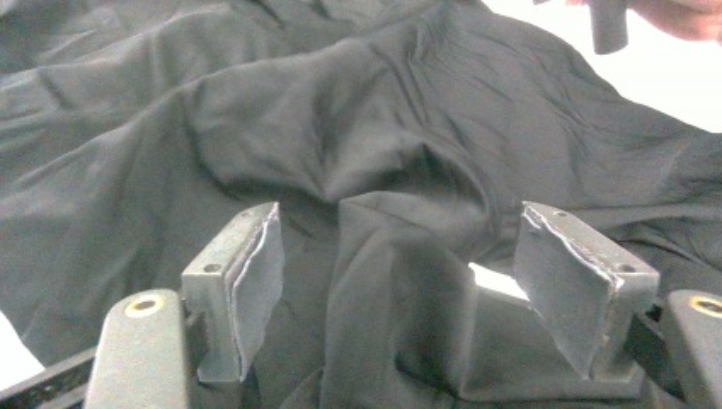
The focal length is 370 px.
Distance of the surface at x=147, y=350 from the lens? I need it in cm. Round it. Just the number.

5

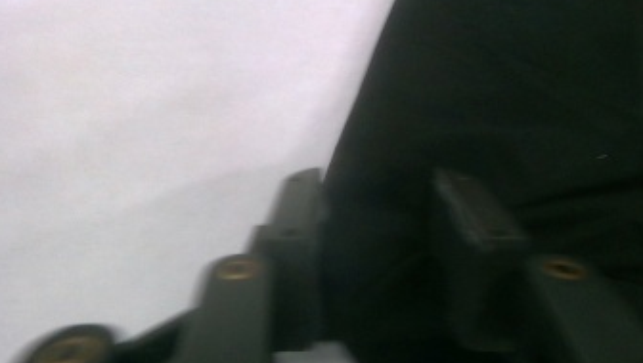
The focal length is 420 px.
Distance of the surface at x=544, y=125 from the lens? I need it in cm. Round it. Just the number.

13

